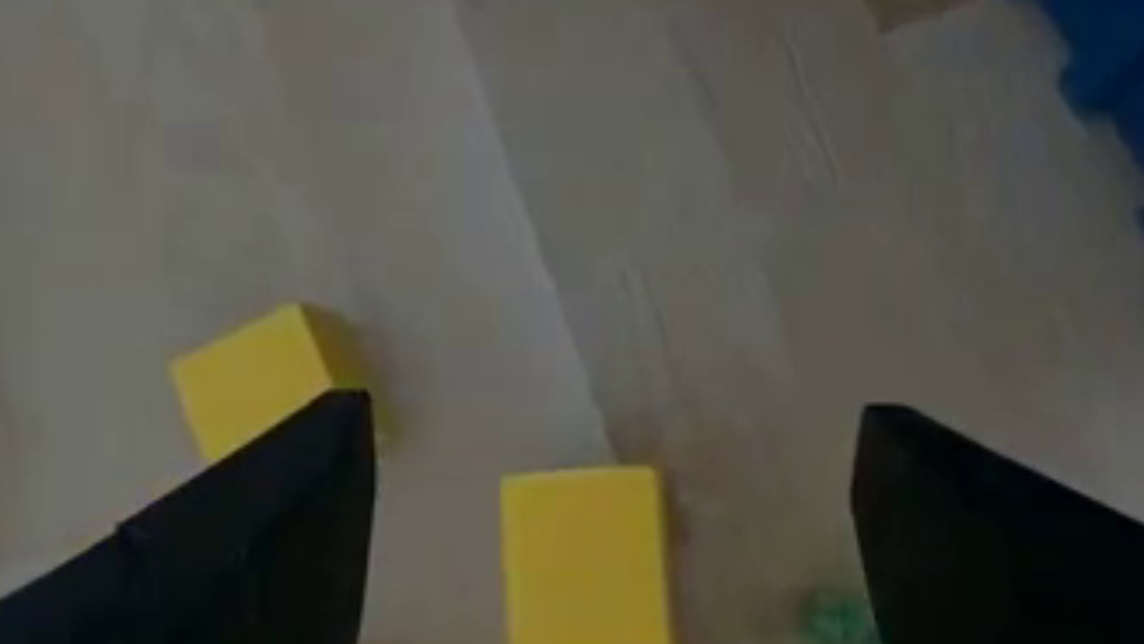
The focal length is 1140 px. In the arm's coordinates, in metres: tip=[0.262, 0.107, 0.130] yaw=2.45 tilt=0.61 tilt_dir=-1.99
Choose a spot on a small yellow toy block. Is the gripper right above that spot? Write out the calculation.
Small yellow toy block: pixel (285, 355)
Going straight down, the gripper lands at: (681, 480)
Offset right in the picture ≈ -0.075 m
Offset up in the picture ≈ 0.023 m
Picture right, in the arm's axes = (cos(yaw), sin(yaw)) = (cos(2.45), sin(2.45)) = (-0.770, 0.638)
Picture up, in the arm's axes = (-sin(yaw), cos(yaw)) = (-0.638, -0.770)
Move = offset right * picture right + offset up * picture up = -0.075 * (-0.770, 0.638) + 0.023 * (-0.638, -0.770) = (0.043, -0.066) m
Target = tip + move = (0.262, 0.107) + (0.043, -0.066) = (0.305, 0.041) m
Distance to move = sqrt(0.043^2 + (-0.066)^2) = 0.079 m
Lined up (within 0.02 m)? 0.079 >= 0.02, so no
